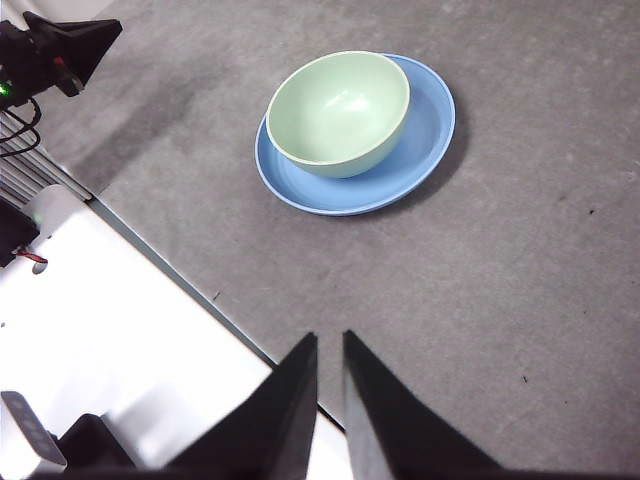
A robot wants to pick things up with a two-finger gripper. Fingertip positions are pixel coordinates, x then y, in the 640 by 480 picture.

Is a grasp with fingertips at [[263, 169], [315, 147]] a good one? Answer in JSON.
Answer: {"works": true}

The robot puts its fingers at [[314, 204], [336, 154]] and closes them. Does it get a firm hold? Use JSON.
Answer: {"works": true}

